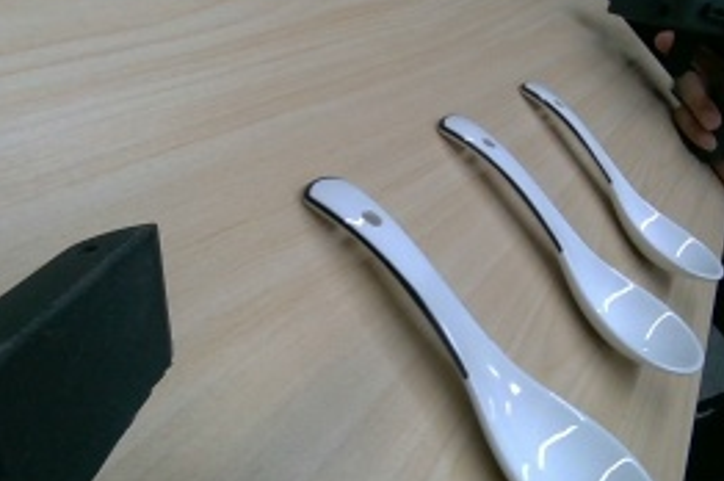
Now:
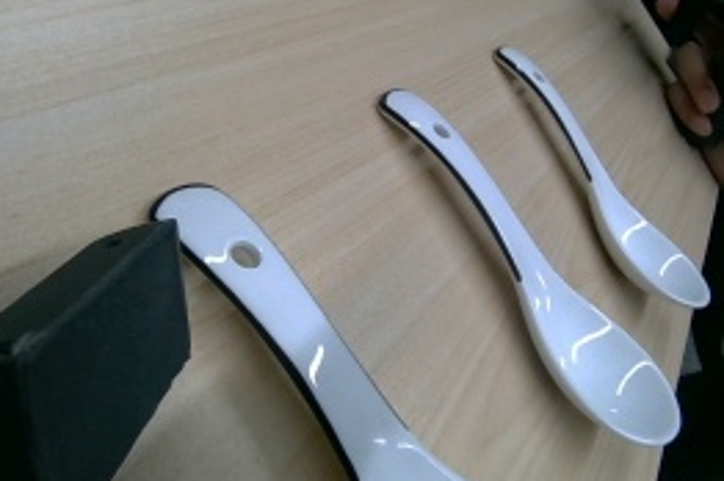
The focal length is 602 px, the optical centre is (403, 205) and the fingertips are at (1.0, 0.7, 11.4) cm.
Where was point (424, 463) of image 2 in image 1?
[509, 367]
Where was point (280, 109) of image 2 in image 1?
[372, 129]
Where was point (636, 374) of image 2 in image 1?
[662, 322]
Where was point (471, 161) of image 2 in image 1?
[514, 165]
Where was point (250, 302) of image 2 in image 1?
[382, 249]
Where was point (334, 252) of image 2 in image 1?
[422, 228]
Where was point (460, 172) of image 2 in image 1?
[507, 172]
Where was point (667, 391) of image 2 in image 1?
[690, 336]
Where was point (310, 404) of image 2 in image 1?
[428, 319]
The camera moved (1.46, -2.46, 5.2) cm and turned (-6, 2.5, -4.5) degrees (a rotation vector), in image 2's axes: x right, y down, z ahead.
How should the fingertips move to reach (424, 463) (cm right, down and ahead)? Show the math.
Same point in image 1: (509, 367)
Lens distortion: small
Corrected for the turn = (509, 367) rotated by (6, -2.5, 4.5) degrees = (470, 307)
Disparity in y = 307 - 463 = -156 px
Pixels from centre = 307 - 205 = 102 px
Depth = (focal length * move down - pixels from centre * move ahead) / disparity = (602 * (-2.46) - 102 * 5.2) / (-156) = (-1480.92 - 530.4) / (-156) = -2011.32 / (-156) = 12.9 cm
Right of the camera = (x - centre x) * depth / focal length = (424 - 403) * 12.9 / 602 = 0.5 cm
Down from the camera = (y - centre y) * depth / focal length = (463 - 205) * 12.9 / 602 = 5.5 cm
Offset = (right, down, depth) - fingertips = (0.5, 5.5, 12.9) - (1.0, 0.7, 11.4) = (-0.5, 4.8, 1.5) cm
Between the fingers? no
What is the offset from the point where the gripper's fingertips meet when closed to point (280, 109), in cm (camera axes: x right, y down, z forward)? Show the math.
Same point in image 1: (372, 129)
Lens distortion: small
Corrected for the turn = (372, 129) rotated by (6, -2.5, 4.5) degrees = (353, 60)
Disparity in x = 353 - 280 = 73 px
Pixels from centre = 353 - 403 = -50 px
Depth = (focal length * move right - pixels from centre * move ahead) / disparity = (602 * 1.46 - (-50) * 5.2) / 73 = (878.92 - (-260)) / 73 = 1138.92 / 73 = 15.6 cm
Right of the camera = (x - centre x) * depth / focal length = (280 - 403) * 15.6 / 602 = -3.2 cm
Down from the camera = (y - centre y) * depth / focal length = (109 - 205) * 15.6 / 602 = -2.5 cm
Offset = (right, down, depth) - fingertips = (-3.2, -2.5, 15.6) - (1.0, 0.7, 11.4) = (-4.2, -3.2, 4.2) cm
Between the fingers? no
